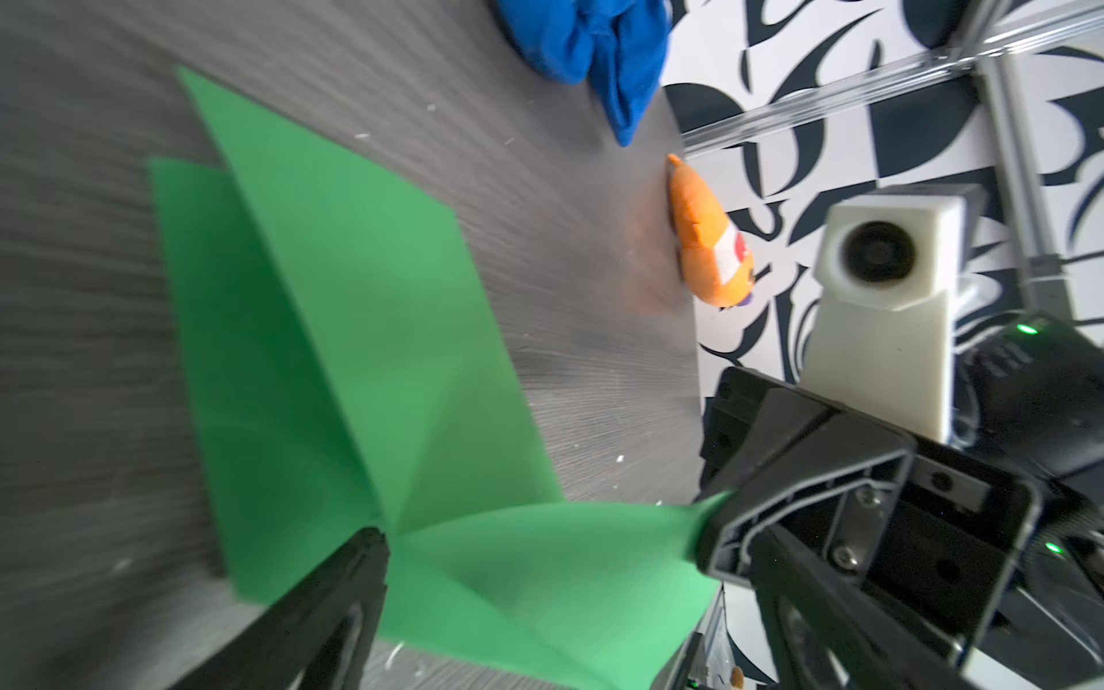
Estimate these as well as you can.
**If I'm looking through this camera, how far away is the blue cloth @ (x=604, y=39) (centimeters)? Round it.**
30 cm.

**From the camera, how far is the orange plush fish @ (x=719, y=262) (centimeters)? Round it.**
54 cm.

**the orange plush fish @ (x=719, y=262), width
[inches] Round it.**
3 in.

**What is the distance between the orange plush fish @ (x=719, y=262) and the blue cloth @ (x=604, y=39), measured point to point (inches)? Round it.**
13 in.

